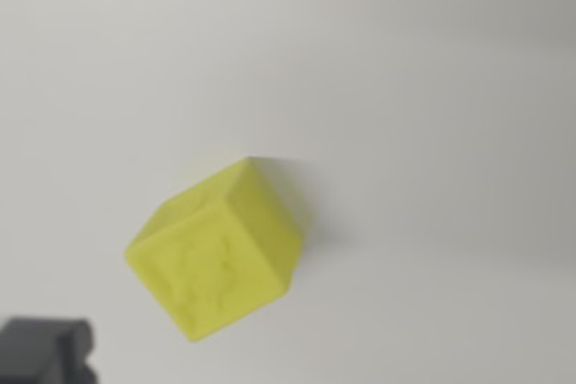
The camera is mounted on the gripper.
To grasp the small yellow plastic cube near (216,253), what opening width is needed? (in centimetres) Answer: approximately 7.4cm
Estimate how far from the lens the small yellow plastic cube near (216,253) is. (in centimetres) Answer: approximately 32.1cm
